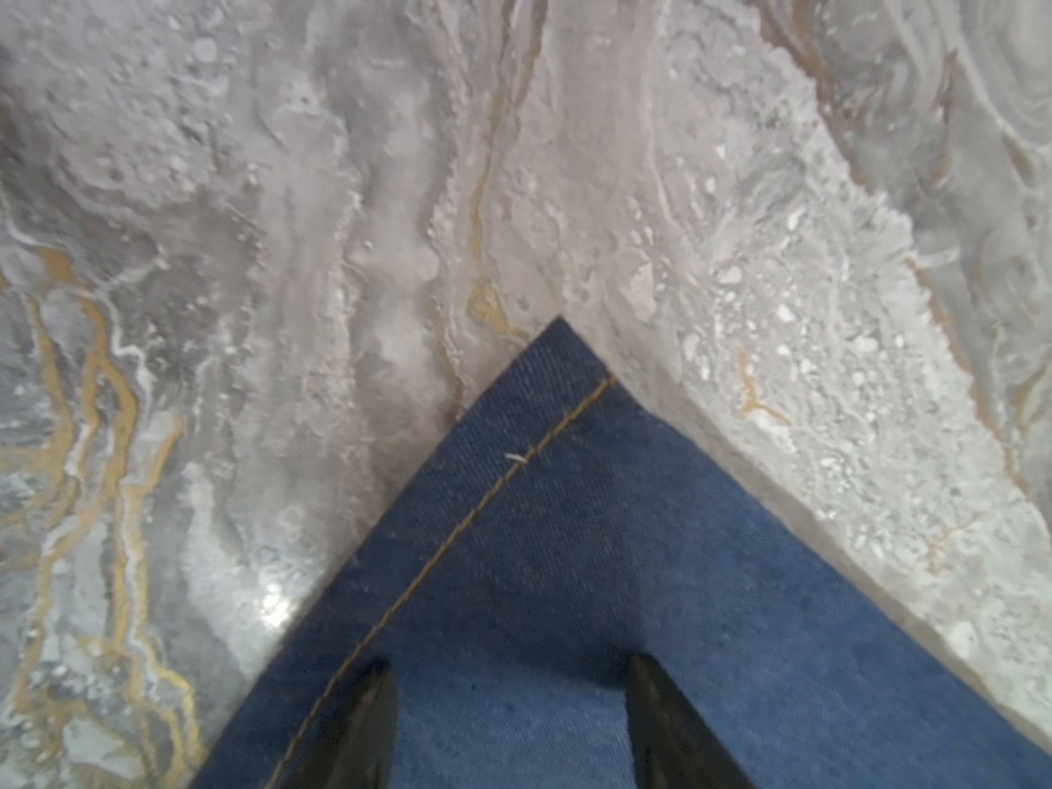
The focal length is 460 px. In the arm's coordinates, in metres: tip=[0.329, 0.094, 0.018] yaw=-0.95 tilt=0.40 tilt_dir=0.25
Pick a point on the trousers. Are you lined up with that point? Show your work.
Trousers: at (576, 601)
Where the gripper would land: (499, 663)
Error right in the picture ≈ 0.017 m
Error up in the picture ≈ 0.012 m
Picture right, in the arm's axes = (cos(yaw), sin(yaw)) = (cos(-0.95), sin(-0.95)) = (0.582, -0.813)
Picture up, in the arm's axes = (-sin(yaw), cos(yaw)) = (0.813, 0.582)
Move = error right × picture right + error up × picture up = 0.017 × (0.582, -0.813) + 0.012 × (0.813, 0.582) = (0.020, -0.007) m
Goal = tip + move = (0.329, 0.094) + (0.020, -0.007) = (0.349, 0.087) m
Length of the move = √(0.020² + (-0.007)²) = 0.021 m
Lined up (within 0.02 m)? 0.021 ≥ 0.02, so no
